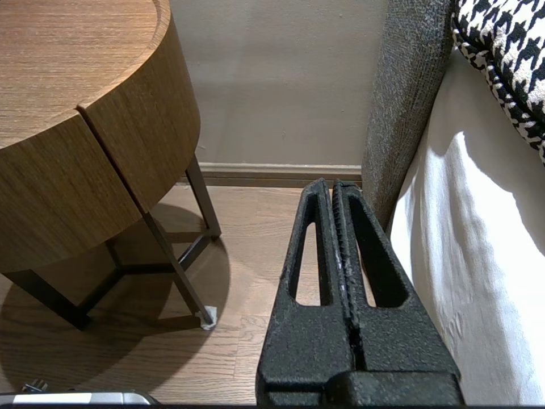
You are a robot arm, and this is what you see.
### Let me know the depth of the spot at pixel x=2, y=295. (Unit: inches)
40.8 inches

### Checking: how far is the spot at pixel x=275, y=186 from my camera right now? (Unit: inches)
48.4 inches

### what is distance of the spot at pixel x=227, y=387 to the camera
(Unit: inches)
31.5 inches

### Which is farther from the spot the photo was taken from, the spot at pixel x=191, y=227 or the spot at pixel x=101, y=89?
the spot at pixel x=191, y=227

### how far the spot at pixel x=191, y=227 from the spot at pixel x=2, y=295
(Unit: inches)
21.4 inches

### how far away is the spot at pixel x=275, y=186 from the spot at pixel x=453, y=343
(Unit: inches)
36.7 inches

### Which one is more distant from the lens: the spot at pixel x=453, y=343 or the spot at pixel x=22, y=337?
the spot at pixel x=22, y=337

